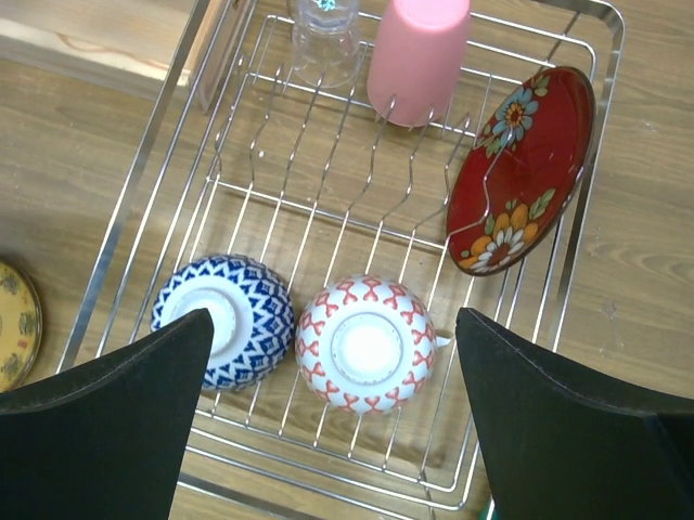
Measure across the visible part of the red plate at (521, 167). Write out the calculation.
Real span ~ 15.4 cm
Edge pixels: (466, 273), (577, 70)
Span in pixels = sqrt((577 - 466)**2 + (273 - 70)**2) = 231 px
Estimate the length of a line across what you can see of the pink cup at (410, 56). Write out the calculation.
Real span ~ 6.7 cm
Edge pixels: (374, 48), (460, 69)
Span in pixels = sqrt((460 - 374)**2 + (69 - 48)**2) = 89 px
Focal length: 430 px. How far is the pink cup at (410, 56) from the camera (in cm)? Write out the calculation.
Distance = focal length * real span / span in pixels = 430 * 6.7 / 89 = 32.4 cm
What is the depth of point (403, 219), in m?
0.40
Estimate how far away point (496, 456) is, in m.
0.11
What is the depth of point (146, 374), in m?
0.10
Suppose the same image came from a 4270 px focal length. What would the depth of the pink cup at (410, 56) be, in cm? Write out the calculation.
Distance = focal length * real span / span in pixels = 4270 * 6.7 / 89 = 321.4 cm
